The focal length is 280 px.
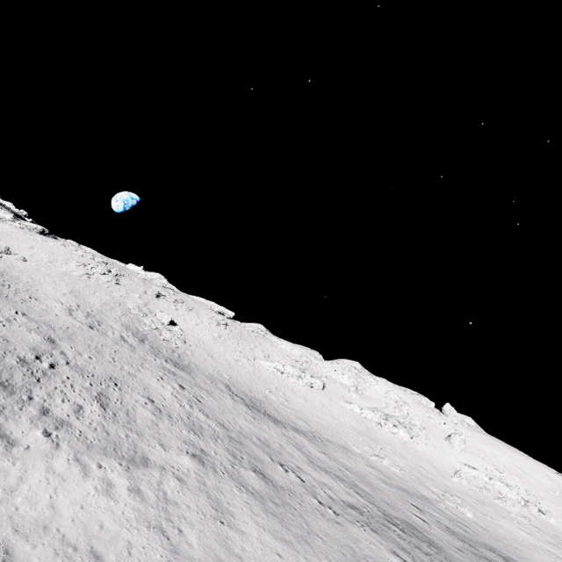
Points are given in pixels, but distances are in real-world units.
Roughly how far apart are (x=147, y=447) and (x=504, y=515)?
142 feet

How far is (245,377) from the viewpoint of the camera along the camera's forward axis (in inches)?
1636

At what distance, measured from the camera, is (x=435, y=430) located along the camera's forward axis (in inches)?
2008

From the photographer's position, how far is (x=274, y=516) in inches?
516

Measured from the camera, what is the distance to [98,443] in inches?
500

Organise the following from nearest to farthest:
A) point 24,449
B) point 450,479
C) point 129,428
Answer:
point 24,449 → point 129,428 → point 450,479

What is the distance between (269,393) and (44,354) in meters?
28.5

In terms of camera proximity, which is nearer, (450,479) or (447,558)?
(447,558)

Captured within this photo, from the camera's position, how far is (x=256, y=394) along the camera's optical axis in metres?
37.5

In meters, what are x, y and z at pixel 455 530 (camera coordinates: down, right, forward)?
(21.74, 15.17, 24.45)

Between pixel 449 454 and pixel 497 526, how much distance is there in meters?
14.0

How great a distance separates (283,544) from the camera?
11.6 meters

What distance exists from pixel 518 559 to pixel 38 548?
36838 mm

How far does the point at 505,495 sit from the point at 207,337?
4756 cm

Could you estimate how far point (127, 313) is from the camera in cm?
3838

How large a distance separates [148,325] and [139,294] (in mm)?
9655

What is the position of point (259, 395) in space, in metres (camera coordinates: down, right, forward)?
(15.37, -2.89, 37.69)

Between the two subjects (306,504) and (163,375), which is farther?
(163,375)

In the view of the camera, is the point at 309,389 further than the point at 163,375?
Yes

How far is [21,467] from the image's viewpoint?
383 inches

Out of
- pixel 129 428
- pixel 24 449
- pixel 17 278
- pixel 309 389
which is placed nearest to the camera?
pixel 24 449

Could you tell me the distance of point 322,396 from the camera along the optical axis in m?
48.2

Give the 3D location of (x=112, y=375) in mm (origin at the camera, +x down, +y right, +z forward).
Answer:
(6624, -11800, 19719)
